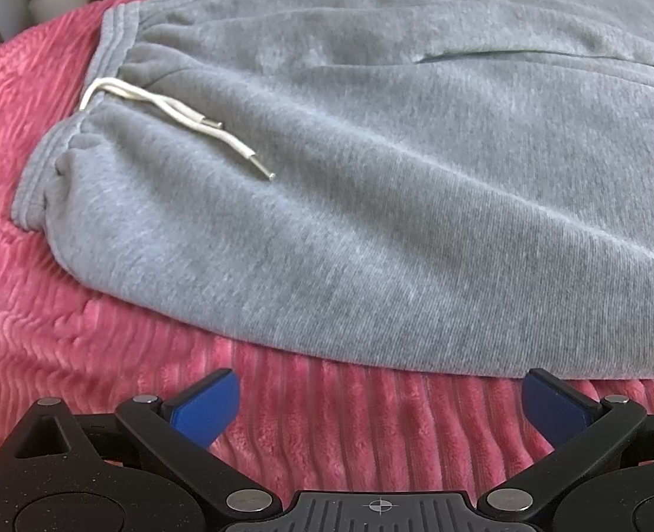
* **point 145,144 range from camera:** 35cm.
* **closer: point 35,87 or point 468,345:** Point 468,345.
* **farther from lens, point 264,397 or point 18,80:** Point 18,80.
* **depth of point 96,379:** 24cm.
* **point 223,510 camera range:** 6cm.
